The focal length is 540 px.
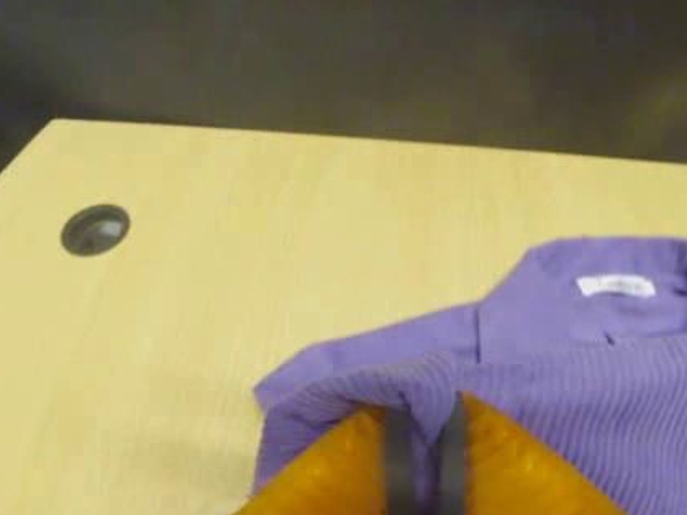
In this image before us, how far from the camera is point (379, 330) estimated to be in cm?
30.2

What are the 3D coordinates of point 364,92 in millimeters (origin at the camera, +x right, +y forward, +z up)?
(16, 426, 159)

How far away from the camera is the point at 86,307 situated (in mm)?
324

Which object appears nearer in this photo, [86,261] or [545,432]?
[545,432]

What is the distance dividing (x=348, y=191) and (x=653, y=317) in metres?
0.247

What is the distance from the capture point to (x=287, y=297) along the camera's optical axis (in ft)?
1.089

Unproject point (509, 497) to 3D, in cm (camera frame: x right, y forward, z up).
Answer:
(3.2, 9.7, -5.9)

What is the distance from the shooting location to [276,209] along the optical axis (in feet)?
1.287

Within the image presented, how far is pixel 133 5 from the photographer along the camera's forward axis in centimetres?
40.2

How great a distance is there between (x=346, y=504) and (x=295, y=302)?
0.767 ft

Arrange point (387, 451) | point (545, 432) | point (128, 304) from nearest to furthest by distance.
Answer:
point (387, 451) < point (545, 432) < point (128, 304)

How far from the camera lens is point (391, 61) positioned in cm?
40.0

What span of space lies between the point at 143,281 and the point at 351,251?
0.478ft

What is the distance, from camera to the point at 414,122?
0.441 meters

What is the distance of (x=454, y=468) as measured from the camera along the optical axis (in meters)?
0.112

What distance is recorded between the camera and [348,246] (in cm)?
36.3

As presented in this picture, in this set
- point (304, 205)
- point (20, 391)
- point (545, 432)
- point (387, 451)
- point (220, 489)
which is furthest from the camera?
point (304, 205)

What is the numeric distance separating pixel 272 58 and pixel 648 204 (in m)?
0.353

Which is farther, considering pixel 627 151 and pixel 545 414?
pixel 627 151

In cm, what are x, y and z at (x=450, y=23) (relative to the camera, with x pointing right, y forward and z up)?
(8.0, 36.5, 20.6)

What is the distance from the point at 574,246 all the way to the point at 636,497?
22.0cm

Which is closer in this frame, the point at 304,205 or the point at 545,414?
the point at 545,414

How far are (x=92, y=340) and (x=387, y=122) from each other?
0.314 metres
